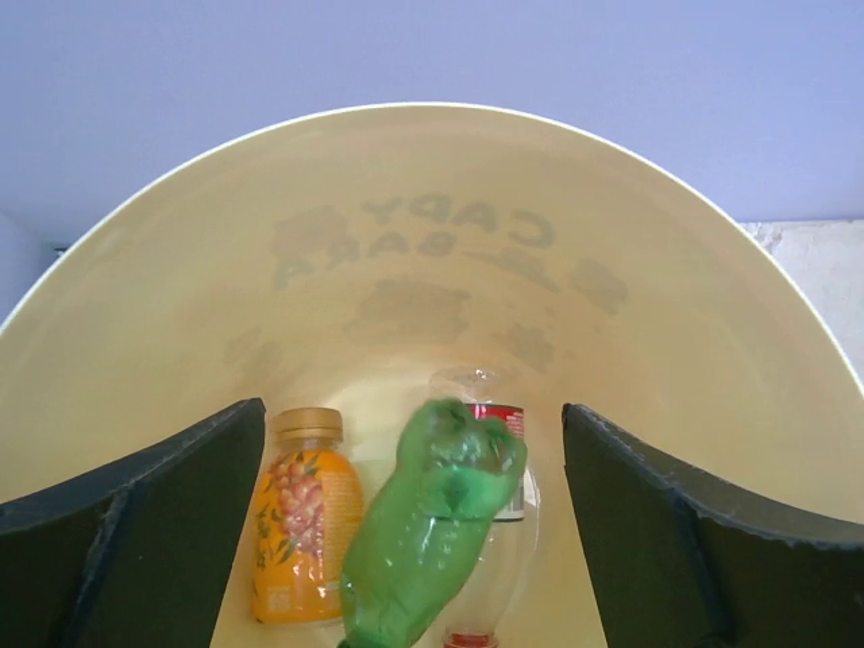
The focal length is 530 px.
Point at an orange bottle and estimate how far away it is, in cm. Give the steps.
Pixel: (305, 535)
Opposite edges: (306, 622), (309, 409)
Size in the image = √((309 - 306)² + (622 - 409)²) = 213 px
Physical size ≈ 11.2 cm
Depth = focal length × physical size / size in the image = 530 × 11.2 / 213 = 27.9 cm
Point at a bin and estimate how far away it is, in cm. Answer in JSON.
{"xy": [405, 176], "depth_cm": 18.6}
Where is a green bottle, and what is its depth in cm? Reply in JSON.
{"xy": [432, 527], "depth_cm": 24.6}
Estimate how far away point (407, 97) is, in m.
0.295
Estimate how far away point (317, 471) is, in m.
0.292
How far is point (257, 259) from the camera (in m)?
0.196
